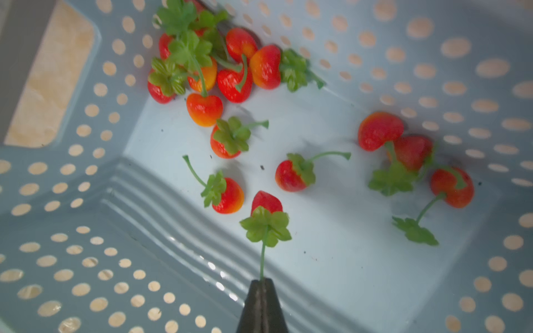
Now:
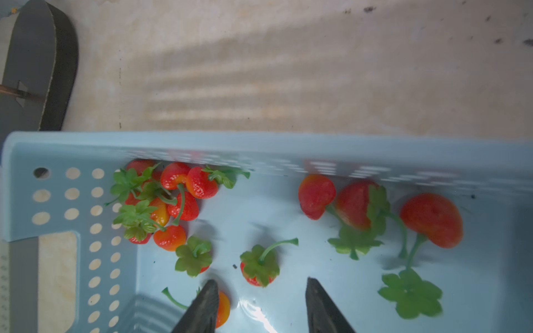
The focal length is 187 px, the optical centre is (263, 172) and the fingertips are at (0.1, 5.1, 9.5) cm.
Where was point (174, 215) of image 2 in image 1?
[222, 85]
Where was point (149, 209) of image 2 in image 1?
[204, 61]
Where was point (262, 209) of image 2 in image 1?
[315, 126]
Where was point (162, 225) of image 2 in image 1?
[204, 89]
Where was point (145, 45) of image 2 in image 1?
out of view
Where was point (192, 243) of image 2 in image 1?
[233, 124]
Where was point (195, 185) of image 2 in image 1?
[266, 65]
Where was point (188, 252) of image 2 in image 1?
[228, 130]
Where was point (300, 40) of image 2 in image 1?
out of view
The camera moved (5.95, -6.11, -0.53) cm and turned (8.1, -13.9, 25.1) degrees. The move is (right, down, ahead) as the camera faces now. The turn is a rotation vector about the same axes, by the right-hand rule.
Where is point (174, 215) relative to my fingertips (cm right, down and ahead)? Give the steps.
Same point in image 1: (222, 85)
Lens distortion: small, but non-square pixels can throw off triangulation
Estimated depth ≈ 15.2 cm
Right of the camera ≈ -7.3 cm
Down from the camera ≈ 3.3 cm
From the fingertips = (right, down, depth) − fingertips = (-7.3, 3.3, 15.2) − (0.1, 5.1, 9.5) = (-7.4, -1.8, 5.7) cm
Between the fingers? no
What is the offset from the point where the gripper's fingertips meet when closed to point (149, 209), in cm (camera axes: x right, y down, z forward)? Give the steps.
Same point in image 1: (204, 61)
Lens distortion: small, but non-square pixels can throw off triangulation
Estimated depth ≈ 14.9 cm
Right of the camera = (x − centre x) × depth ÷ focal length = (149 − 263) × 14.9 ÷ 187 = -9.1 cm
Down from the camera = (y − centre y) × depth ÷ focal length = (209 − 172) × 14.9 ÷ 187 = 2.9 cm
From the fingertips = (right, down, depth) − fingertips = (-9.1, 2.9, 14.9) − (0.1, 5.1, 9.5) = (-9.2, -2.2, 5.4) cm
Between the fingers? no
